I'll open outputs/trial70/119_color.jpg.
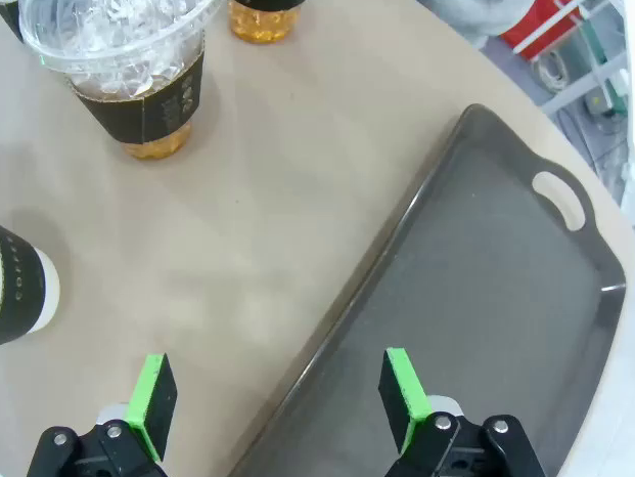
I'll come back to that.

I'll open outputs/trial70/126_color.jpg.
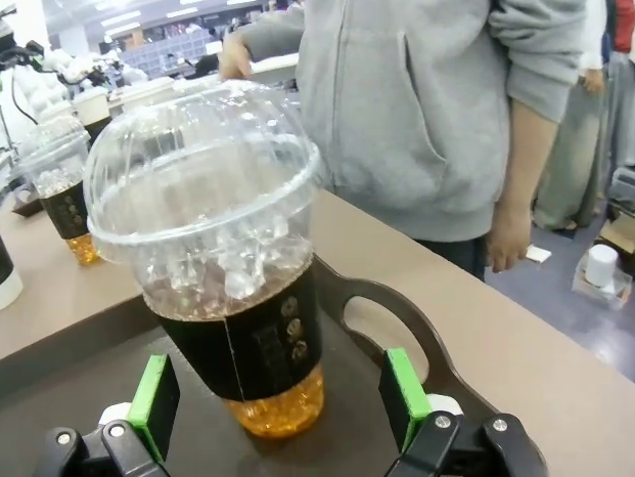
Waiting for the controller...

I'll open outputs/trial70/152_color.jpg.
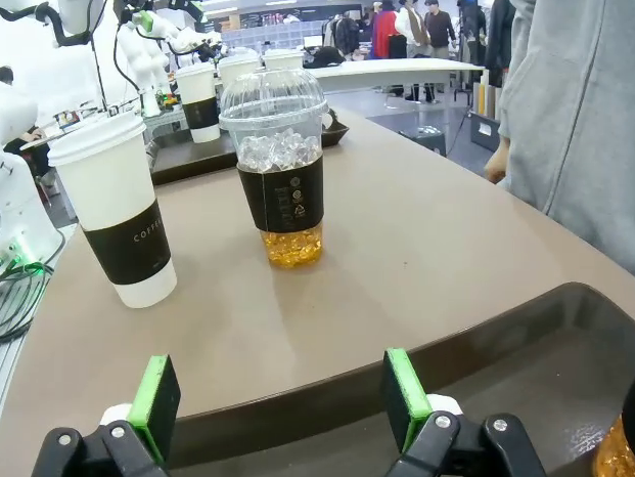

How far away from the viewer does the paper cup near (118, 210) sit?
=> 26.3 cm
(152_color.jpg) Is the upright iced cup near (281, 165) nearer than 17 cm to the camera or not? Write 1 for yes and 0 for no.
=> 0
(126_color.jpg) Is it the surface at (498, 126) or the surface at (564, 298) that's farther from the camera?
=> The surface at (564, 298)
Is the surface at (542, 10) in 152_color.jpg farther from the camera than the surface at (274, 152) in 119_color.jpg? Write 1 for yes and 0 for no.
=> 1
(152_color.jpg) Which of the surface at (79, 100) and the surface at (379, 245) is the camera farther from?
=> The surface at (79, 100)
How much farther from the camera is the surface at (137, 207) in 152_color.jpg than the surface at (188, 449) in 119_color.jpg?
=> 6.3 cm
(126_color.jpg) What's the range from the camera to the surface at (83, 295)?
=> 34.2 cm
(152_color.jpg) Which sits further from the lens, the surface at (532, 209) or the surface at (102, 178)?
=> The surface at (532, 209)
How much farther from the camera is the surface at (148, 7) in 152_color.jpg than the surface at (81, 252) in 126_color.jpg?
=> 9.1 cm
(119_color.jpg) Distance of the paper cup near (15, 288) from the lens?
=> 14.1 cm
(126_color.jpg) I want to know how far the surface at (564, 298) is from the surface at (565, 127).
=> 78.2 cm
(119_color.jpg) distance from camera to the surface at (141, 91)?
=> 14.5 cm
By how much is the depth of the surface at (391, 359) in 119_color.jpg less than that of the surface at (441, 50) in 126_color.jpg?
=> 24.5 cm
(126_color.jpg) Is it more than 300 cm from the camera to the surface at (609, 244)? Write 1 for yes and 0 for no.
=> 0
